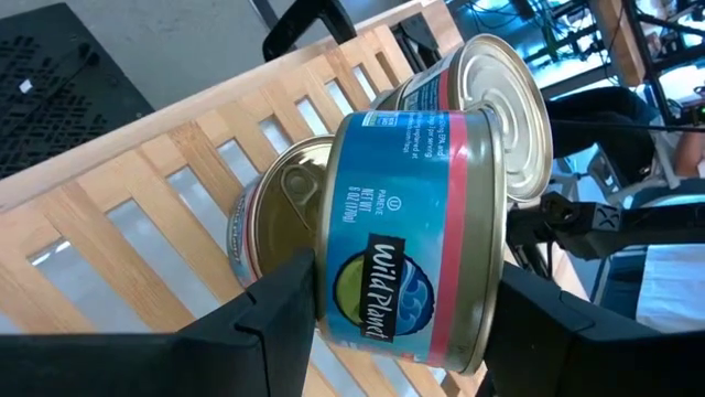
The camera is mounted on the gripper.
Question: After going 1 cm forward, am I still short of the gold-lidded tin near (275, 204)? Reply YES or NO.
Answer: YES

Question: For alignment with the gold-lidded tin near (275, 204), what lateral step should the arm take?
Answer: left by 4.1 cm

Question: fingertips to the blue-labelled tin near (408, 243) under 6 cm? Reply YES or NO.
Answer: YES

